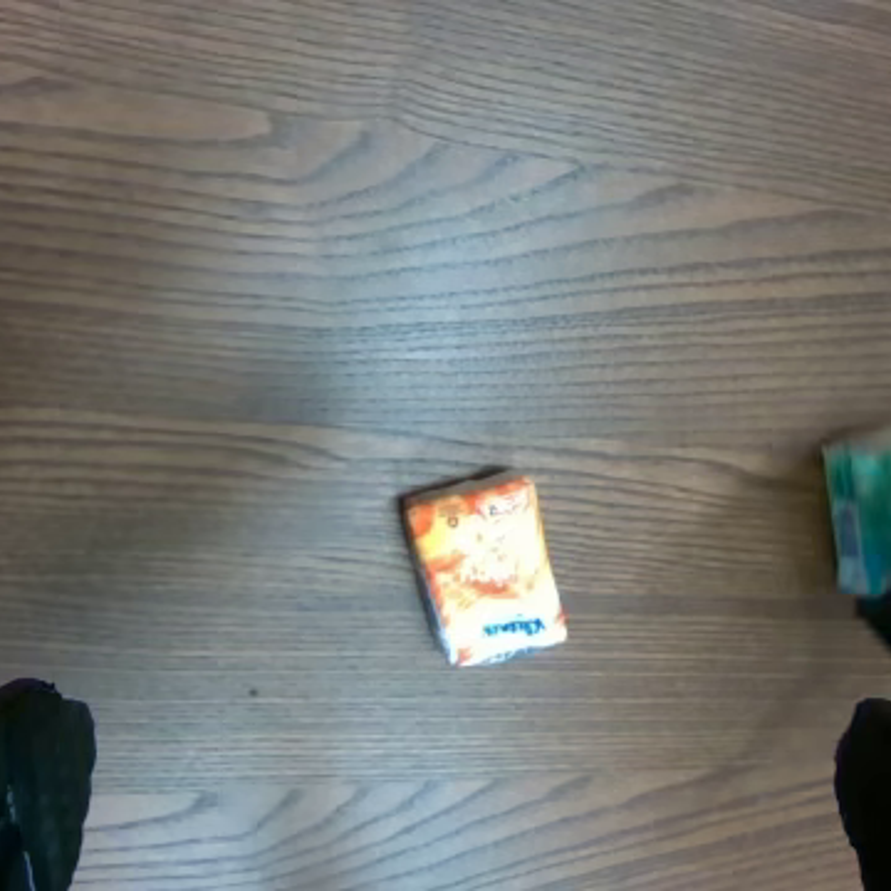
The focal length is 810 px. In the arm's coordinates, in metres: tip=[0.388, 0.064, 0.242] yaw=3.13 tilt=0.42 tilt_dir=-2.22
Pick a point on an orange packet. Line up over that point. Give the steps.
Orange packet: at (473, 520)
Going straight down, the gripper lands at: (304, 454)
Gap right in the picture ≈ 0.065 m
Gap up in the picture ≈ -0.024 m
Picture right, in the arm's axes = (cos(yaw), sin(yaw)) = (cos(3.13), sin(3.13)) = (-1.000, 0.012)
Picture up, in the arm's axes = (-sin(yaw), cos(yaw)) = (-0.012, -1.000)
Move = gap right × picture right + gap up × picture up = 0.065 × (-1.000, 0.012) + (-0.024) × (-0.012, -1.000) = (-0.065, 0.025) m
Goal = tip + move = (0.388, 0.064) + (-0.065, 0.025) = (0.323, 0.089) m
Distance to move = √((-0.065)² + 0.025²) = 0.070 m
Lined up already (within 0.02 m)? 0.070 ≥ 0.02, so no
